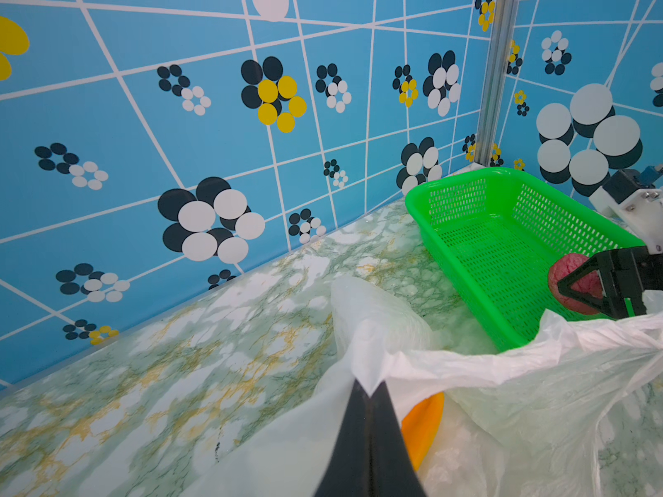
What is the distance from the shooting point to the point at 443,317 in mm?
423

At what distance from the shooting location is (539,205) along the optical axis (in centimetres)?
47.1

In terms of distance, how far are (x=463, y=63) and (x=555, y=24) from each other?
0.627ft

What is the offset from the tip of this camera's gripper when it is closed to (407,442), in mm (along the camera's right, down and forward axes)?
(72, 149, 207)

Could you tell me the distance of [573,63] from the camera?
19.90 inches

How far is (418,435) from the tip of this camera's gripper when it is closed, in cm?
27.0

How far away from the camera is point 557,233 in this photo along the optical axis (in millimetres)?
445

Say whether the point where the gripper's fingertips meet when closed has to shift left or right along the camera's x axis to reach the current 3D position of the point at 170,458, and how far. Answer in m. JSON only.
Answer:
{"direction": "left", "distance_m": 0.196}

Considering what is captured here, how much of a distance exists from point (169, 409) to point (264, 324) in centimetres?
15.0

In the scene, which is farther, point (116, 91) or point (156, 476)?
point (116, 91)

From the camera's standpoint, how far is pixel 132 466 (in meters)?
0.373

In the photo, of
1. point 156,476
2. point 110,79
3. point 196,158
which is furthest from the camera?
point 196,158

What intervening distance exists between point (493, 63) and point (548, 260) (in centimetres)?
48.6

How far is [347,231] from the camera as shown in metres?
0.620

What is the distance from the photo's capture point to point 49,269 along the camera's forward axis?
464mm

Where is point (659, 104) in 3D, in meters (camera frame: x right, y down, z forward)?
(0.599, -0.245, 0.418)

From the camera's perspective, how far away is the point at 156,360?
0.473 metres

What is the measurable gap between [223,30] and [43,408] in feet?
1.800

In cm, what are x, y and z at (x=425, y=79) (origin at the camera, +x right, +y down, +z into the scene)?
(21.3, -35.6, 58.4)

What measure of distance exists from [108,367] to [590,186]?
0.982m

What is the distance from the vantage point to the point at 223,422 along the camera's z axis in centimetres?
38.5

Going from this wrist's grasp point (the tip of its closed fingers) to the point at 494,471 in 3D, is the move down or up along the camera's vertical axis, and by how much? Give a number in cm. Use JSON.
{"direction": "down", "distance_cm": 17.4}

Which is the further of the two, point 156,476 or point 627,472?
point 156,476

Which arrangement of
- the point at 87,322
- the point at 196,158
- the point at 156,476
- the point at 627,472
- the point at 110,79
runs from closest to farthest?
the point at 627,472 → the point at 156,476 → the point at 110,79 → the point at 196,158 → the point at 87,322

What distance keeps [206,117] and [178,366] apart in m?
0.355

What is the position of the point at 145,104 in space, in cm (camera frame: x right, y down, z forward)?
(-25.3, -18.7, 41.1)

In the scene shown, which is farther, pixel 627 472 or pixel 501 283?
pixel 501 283
